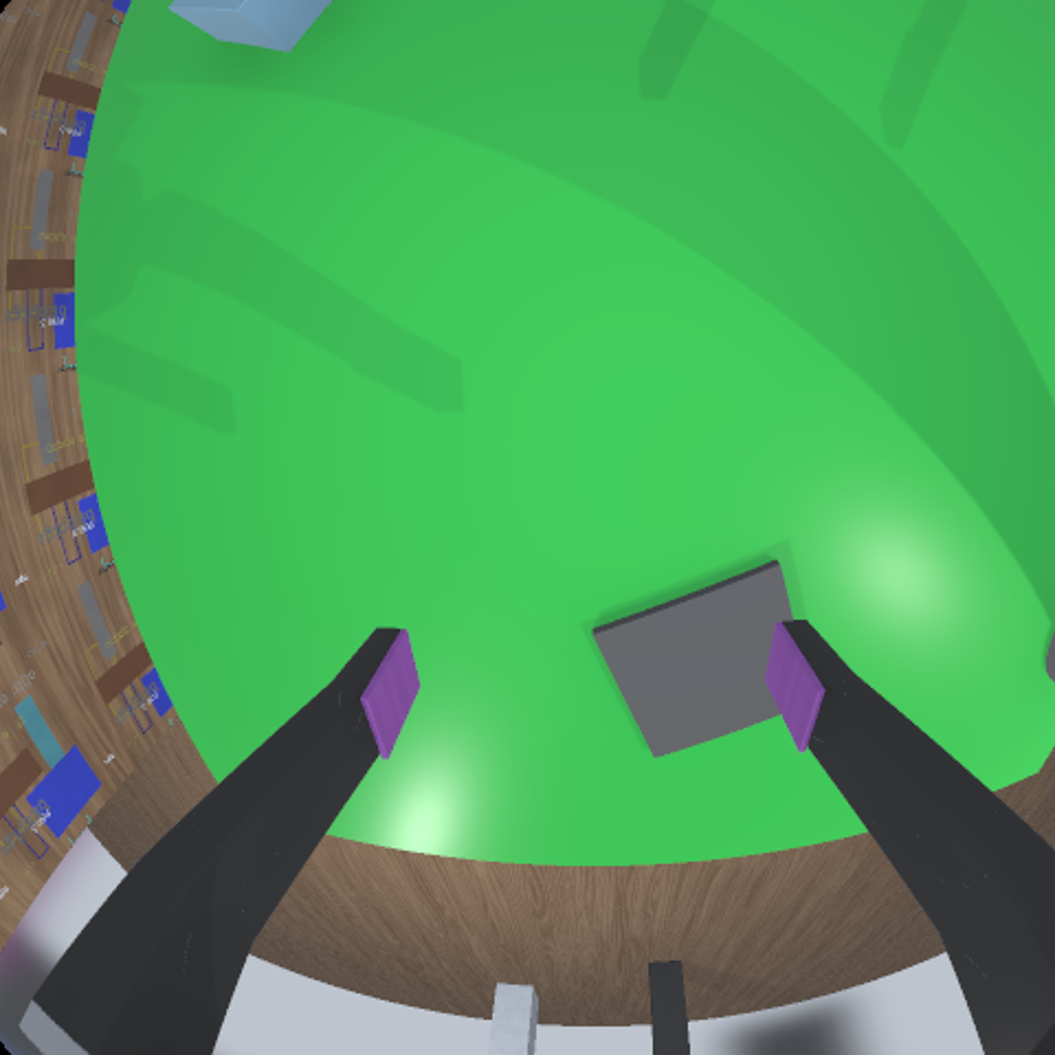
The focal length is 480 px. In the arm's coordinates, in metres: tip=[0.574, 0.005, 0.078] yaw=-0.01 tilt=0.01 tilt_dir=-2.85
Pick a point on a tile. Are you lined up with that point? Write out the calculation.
Tile: pixel (700, 660)
Spot straight below the gripper: (593, 526)
Error right in the picture: about 0.046 m
Error up in the picture: about -0.061 m
Picture right, in the arm's axes = (cos(yaw), sin(yaw)) = (cos(-0.01), sin(-0.01)) = (1.000, -0.010)
Picture up, in the arm's axes = (-sin(yaw), cos(yaw)) = (0.010, 1.000)
Move = error right * picture right + error up * picture up = 0.046 * (1.000, -0.010) + (-0.061) * (0.010, 1.000) = (0.045, -0.061) m
New position = tip + move = (0.574, 0.005) + (0.045, -0.061) = (0.619, -0.056) m
Distance to move = sqrt(0.045^2 + (-0.061)^2) = 0.076 m
Lined up (within 0.02 m)? 0.076 >= 0.02, so no
